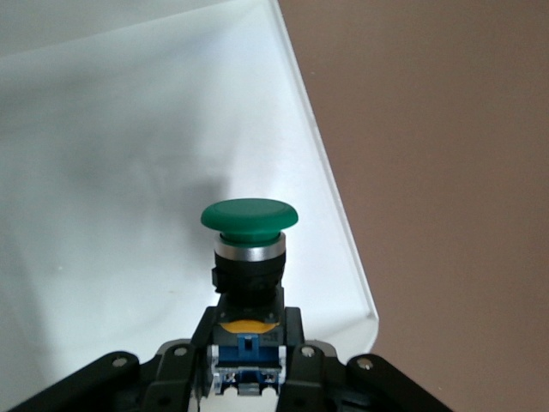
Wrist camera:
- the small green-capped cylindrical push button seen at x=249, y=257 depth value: 0.12 m
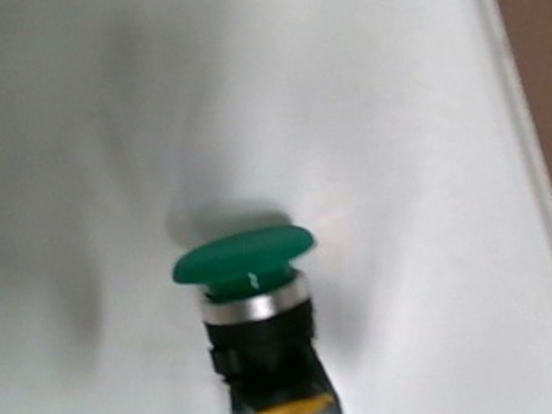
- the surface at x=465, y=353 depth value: 0.24 m
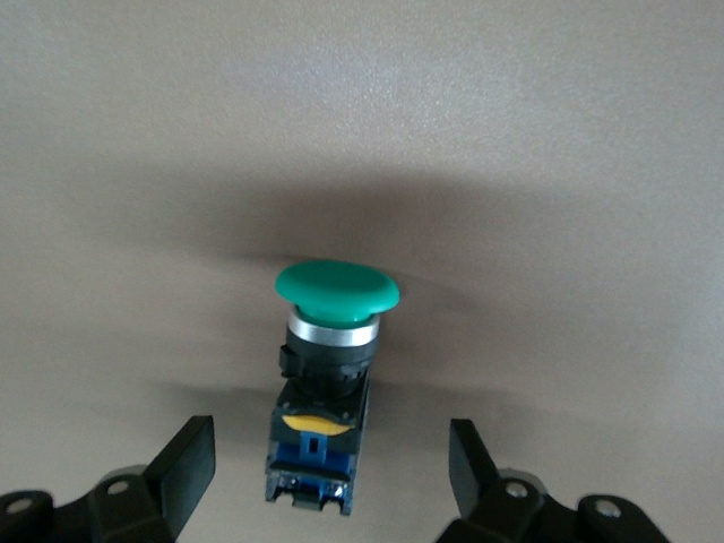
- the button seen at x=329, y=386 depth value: 0.13 m
